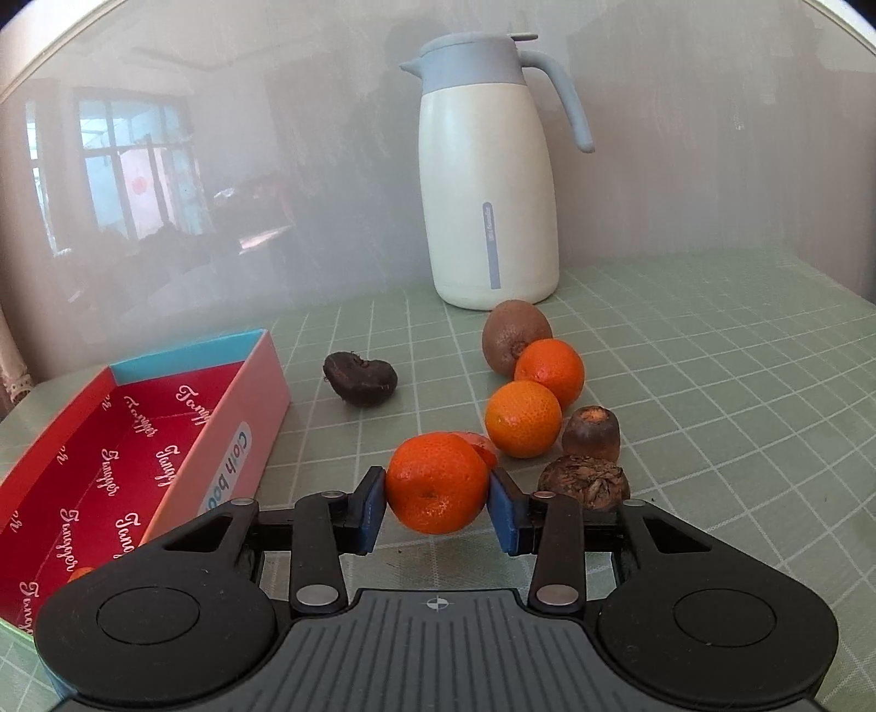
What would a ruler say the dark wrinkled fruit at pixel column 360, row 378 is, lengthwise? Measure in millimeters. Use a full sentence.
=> The longest visible dimension of the dark wrinkled fruit at pixel column 360, row 378 is 48 mm.
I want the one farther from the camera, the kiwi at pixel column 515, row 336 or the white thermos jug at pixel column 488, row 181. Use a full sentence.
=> Of the two, the kiwi at pixel column 515, row 336 and the white thermos jug at pixel column 488, row 181, the farther is the white thermos jug.
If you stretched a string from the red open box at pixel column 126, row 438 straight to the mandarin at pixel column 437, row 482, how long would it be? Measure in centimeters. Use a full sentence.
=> The vector from the red open box at pixel column 126, row 438 to the mandarin at pixel column 437, row 482 has a length of 29.3 cm.
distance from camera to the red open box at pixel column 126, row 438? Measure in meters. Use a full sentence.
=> The camera is separated from the red open box at pixel column 126, row 438 by 0.263 m.
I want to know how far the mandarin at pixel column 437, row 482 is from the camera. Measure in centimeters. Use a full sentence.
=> In camera coordinates, the mandarin at pixel column 437, row 482 has a depth of 12.1 cm.
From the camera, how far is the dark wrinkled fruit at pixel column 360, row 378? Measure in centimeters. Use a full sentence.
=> The dark wrinkled fruit at pixel column 360, row 378 is at a depth of 25.1 cm.
